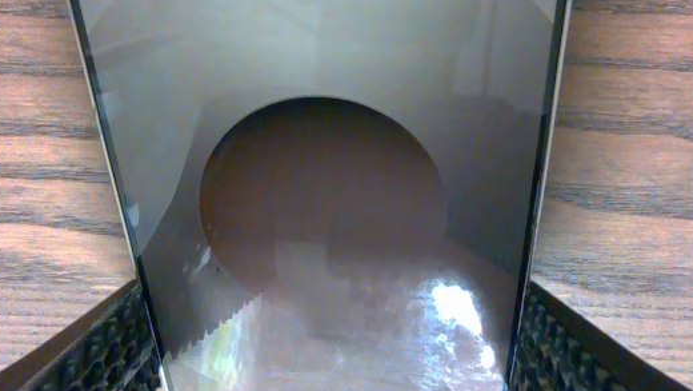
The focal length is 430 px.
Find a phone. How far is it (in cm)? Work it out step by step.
Pixel: (323, 51)
Edge pixels: (105, 152), (547, 152)
Apparent span = 547 - 105 = 442 px
Physical span ≈ 8.1 cm
Depth = focal length * physical span / apparent span = 430 * 8.1 / 442 = 7.9 cm
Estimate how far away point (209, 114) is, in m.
0.078
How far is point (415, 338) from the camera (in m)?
0.093
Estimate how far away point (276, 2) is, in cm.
7.0
